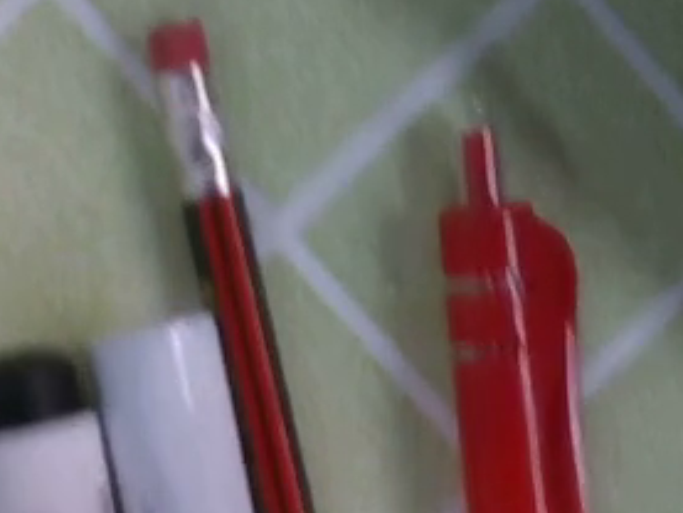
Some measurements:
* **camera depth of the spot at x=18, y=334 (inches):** 6.6
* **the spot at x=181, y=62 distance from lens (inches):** 6.6
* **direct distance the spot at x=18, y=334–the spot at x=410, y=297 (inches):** 1.8
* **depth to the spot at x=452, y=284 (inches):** 6.8
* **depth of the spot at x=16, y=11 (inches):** 6.6
